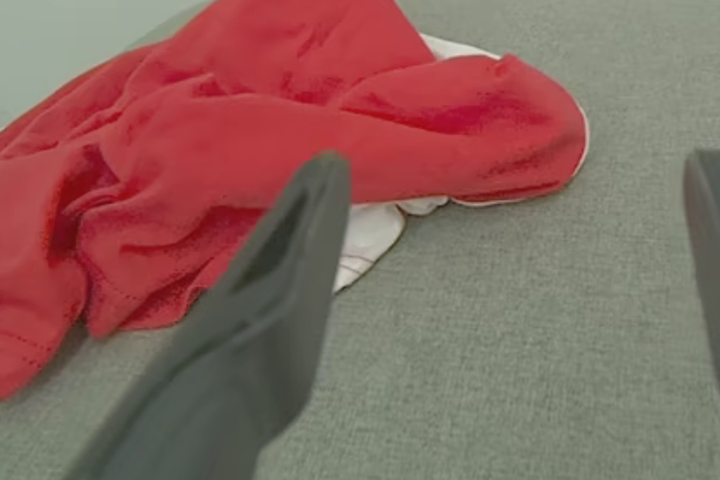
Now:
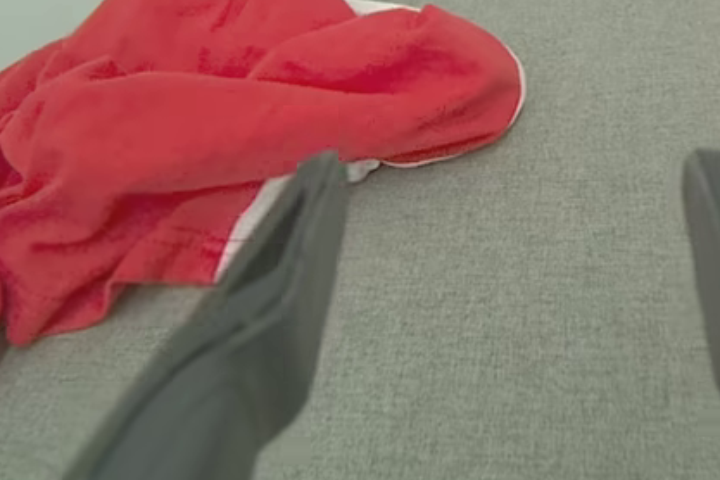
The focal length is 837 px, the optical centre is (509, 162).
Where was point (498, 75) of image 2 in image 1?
[567, 128]
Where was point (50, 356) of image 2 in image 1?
[126, 351]
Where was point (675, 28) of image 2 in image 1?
out of view
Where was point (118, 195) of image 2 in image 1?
[208, 207]
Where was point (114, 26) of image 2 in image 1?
[204, 41]
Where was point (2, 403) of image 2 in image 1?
[77, 392]
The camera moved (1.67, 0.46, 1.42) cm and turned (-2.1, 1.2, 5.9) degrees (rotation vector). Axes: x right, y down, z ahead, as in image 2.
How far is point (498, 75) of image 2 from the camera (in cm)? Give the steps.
Match in image 1: (567, 128)
Lens distortion: small
Corrected for the turn = (567, 128) rotated by (2.1, -1.2, -5.9) degrees = (544, 92)
Parallax in x = 544 - 498 = 46 px
Pixels from centre = 544 - 509 = 35 px
Depth = (focal length · move right - pixels from centre · move ahead) / parallax = (837 · 1.67 - 35 · 1.42) / 46 = (1397.79 - 49.7) / 46 = 1348.09 / 46 = 29.3 cm
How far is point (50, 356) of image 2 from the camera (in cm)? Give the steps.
Match in image 1: (126, 351)
Lens distortion: small
Corrected for the turn = (126, 351) rotated by (2.1, -1.2, -5.9) degrees = (128, 360)
Parallax in x = 128 - 50 = 78 px
Pixels from centre = 128 - 509 = -381 px
Depth = (focal length · move right - pixels from centre · move ahead) / parallax = (837 · 1.67 - (-381) · 1.42) / 78 = (1397.79 - (-541.02)) / 78 = 1938.81 / 78 = 24.9 cm
